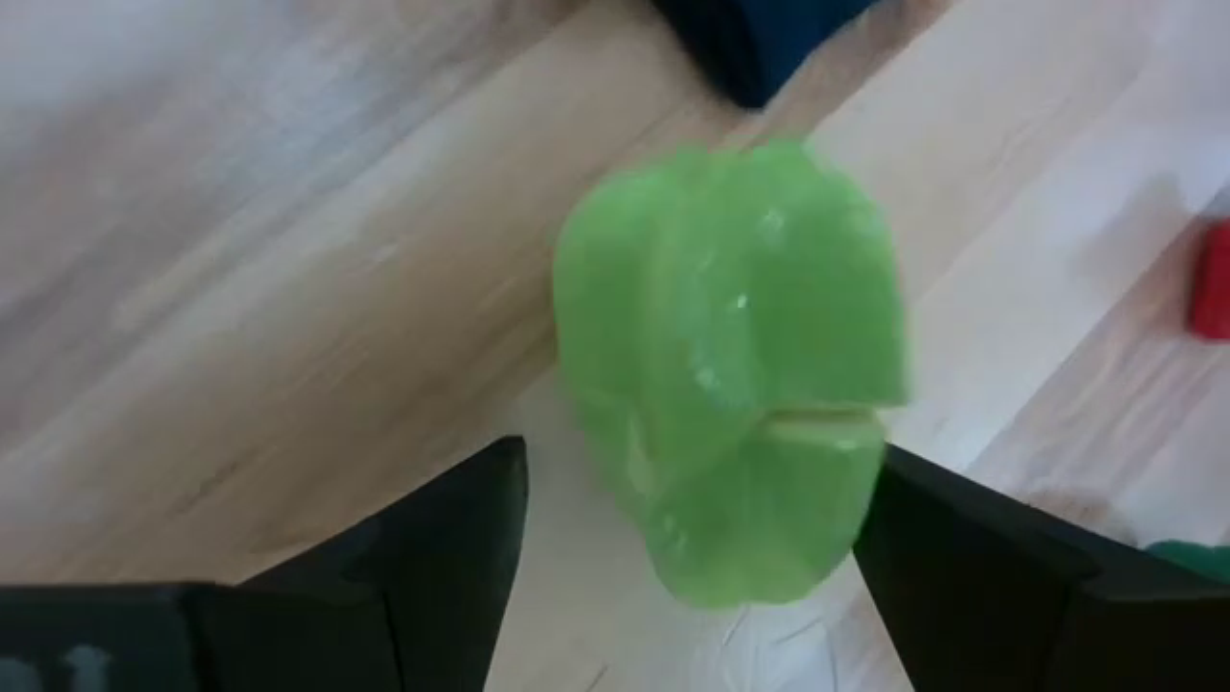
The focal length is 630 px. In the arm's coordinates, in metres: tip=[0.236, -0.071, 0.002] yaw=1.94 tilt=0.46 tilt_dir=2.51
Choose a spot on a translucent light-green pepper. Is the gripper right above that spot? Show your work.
Translucent light-green pepper: pixel (740, 366)
Spot straight below the gripper: (648, 445)
Gap right in the image ≈ -0.002 m
Gap up in the image ≈ 0.019 m
Image right, in the arm's axes = (cos(yaw), sin(yaw)) = (cos(1.94), sin(1.94)) = (-0.361, 0.933)
Image up, in the arm's axes = (-sin(yaw), cos(yaw)) = (-0.933, -0.361)
Move = gap right · image right + gap up · image up = -0.002 · (-0.361, 0.933) + 0.019 · (-0.933, -0.361) = (-0.017, -0.009) m
Target = tip + move = (0.236, -0.071) + (-0.017, -0.009) = (0.219, -0.080) m
Distance to move = √((-0.017)² + (-0.009)²) = 0.019 m
Lined up (within 0.02 m)? 0.019 < 0.02, so yes
